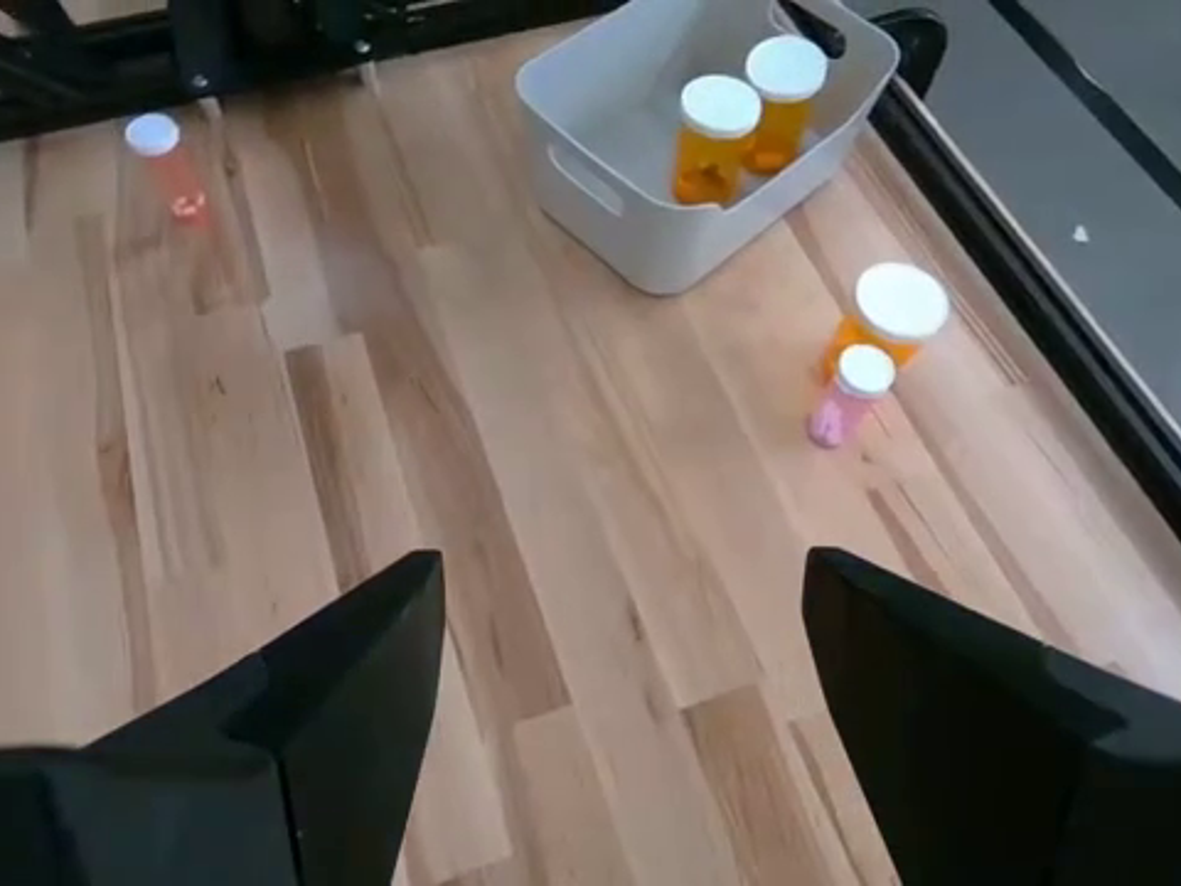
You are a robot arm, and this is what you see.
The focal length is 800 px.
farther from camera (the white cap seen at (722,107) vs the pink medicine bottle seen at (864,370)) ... The white cap
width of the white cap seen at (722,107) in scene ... 1.7 in
